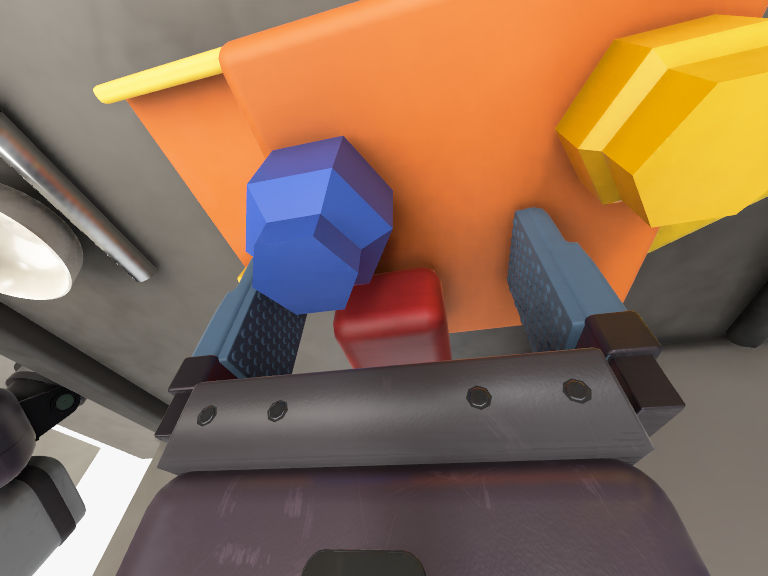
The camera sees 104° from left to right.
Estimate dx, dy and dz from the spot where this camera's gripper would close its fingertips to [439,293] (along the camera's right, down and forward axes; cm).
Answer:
(1.7, 1.1, -1.4)

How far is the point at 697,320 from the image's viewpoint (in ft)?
0.844

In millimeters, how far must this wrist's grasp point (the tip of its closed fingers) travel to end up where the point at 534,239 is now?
56

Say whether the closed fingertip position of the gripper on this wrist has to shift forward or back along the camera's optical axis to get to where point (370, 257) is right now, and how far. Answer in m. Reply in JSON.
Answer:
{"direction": "back", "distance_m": 0.038}

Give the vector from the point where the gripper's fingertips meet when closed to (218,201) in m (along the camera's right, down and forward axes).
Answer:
(-0.116, -0.049, 0.071)

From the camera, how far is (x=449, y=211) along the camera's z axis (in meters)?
0.112

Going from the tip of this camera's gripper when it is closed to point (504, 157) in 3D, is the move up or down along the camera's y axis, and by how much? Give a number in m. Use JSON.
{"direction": "up", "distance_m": 0.033}

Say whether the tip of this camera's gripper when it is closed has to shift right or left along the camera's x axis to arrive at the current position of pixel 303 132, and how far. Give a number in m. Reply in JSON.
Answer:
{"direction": "left", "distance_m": 0.030}

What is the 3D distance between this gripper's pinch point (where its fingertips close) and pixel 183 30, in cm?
18.4

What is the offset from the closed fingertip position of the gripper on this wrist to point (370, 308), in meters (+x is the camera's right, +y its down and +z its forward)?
(-0.010, 0.017, -0.017)

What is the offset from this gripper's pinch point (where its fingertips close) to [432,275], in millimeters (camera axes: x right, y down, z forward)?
(15, 4, -9)

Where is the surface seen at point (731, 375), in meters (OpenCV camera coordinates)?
(0.274, 0.069, 0.238)

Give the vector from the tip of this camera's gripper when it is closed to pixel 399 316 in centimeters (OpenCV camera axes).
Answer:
(0.1, 2.0, -2.2)

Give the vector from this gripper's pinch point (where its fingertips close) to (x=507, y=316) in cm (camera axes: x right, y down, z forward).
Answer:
(5.8, 2.4, 2.2)

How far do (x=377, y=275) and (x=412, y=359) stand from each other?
37 mm

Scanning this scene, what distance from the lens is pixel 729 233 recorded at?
0.644ft

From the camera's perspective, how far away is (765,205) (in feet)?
0.597

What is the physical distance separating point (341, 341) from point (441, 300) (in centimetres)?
4.1

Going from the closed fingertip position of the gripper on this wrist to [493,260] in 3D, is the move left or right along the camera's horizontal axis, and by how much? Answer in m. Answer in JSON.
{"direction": "right", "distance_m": 0.041}

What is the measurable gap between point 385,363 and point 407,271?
1.53 inches
